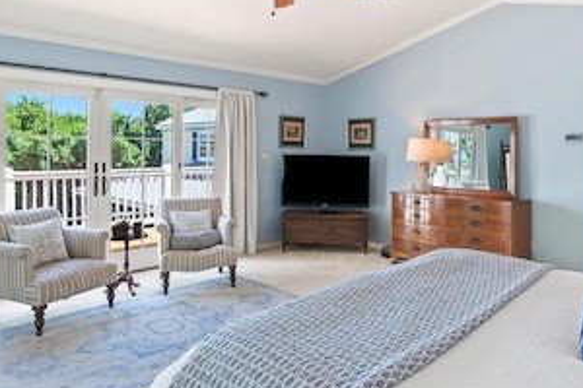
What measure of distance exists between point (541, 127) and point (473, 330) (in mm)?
3787

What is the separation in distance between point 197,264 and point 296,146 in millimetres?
2677

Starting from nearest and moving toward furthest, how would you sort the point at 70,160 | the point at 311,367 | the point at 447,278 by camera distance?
1. the point at 311,367
2. the point at 447,278
3. the point at 70,160

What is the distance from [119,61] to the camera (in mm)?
4846

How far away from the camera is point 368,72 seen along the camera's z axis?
611cm

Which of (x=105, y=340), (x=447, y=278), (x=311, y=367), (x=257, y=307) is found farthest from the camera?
(x=257, y=307)

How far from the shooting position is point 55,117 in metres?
4.63

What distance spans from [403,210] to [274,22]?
2.47 m

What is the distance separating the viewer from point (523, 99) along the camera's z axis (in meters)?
4.70

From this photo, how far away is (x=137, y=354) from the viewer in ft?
10.2

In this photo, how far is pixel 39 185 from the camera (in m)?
4.64

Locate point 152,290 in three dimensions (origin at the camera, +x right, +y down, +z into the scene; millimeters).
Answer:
(-1189, 817, 4432)

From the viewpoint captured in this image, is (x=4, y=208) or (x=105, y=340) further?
(x=4, y=208)

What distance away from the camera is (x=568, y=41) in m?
4.33

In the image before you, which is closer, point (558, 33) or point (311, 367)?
point (311, 367)

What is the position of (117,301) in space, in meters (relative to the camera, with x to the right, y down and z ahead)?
(-1.38, 0.84, 4.11)

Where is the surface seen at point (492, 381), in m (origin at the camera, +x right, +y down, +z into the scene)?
(0.52, 0.47, 1.23)

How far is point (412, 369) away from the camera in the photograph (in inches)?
50.1

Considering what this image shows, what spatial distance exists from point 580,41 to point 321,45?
2606mm

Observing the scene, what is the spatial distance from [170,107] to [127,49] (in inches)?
30.8

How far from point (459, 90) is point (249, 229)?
2933 millimetres

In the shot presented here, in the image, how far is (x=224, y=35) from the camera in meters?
4.81

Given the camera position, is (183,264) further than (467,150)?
No
